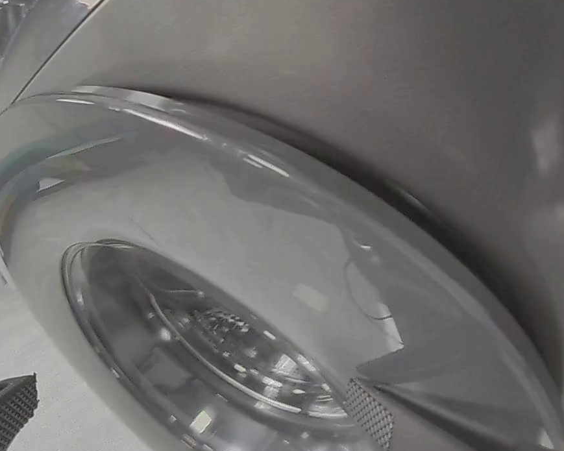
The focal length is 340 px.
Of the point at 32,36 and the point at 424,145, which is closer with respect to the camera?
the point at 424,145

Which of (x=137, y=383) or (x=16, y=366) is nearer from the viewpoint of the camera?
(x=137, y=383)

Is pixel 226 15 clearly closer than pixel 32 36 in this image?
Yes

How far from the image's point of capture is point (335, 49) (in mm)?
82

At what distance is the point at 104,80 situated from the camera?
117 millimetres

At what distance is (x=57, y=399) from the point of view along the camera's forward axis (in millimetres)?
885

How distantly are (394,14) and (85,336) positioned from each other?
1.328 ft

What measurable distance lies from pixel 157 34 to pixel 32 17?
77 mm

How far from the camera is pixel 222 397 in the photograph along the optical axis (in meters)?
0.399

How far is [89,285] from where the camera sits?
301 millimetres

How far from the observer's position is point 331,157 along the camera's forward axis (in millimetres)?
100

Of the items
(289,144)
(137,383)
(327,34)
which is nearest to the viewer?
(327,34)

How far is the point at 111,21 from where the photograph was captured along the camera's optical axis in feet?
0.324

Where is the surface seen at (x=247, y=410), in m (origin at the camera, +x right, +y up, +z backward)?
(-0.032, -0.224, -0.383)

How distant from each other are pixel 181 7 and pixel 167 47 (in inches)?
0.58

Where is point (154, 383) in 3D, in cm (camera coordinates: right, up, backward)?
(-15.1, -20.3, -38.3)

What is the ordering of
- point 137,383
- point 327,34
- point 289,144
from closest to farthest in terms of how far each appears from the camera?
point 327,34
point 289,144
point 137,383

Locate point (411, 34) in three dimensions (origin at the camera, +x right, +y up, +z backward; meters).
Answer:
(0.032, 0.043, -0.073)

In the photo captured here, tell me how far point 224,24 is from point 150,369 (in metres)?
0.412

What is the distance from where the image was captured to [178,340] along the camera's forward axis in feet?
1.366

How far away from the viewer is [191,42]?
95 millimetres

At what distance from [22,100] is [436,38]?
0.195 m
